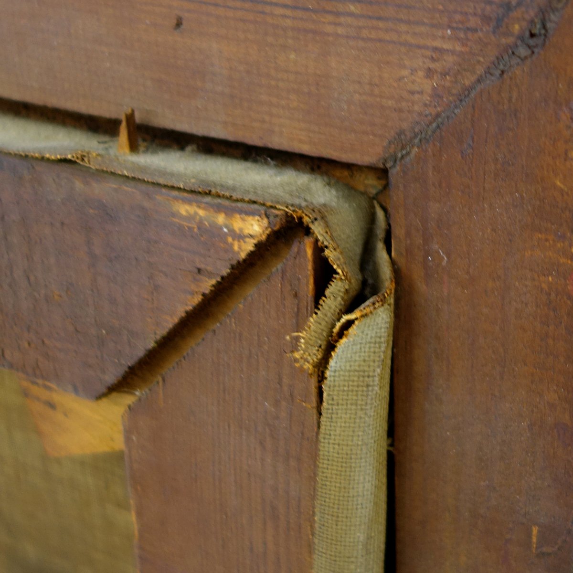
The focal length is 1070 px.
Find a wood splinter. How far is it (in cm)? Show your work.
Pixel: (128, 133)
Opposite edges: (126, 152), (129, 108)
Size in the image = sqrt((129 - 126)**2 + (152 - 108)**2) = 44 px
Actual size ~ 1.2 cm
Depth = focal length * actual size / size in the image = 1070 * 1.2 / 44 = 29.2 cm
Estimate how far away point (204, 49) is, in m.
0.267
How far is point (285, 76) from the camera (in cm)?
25.8
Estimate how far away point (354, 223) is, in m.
0.264
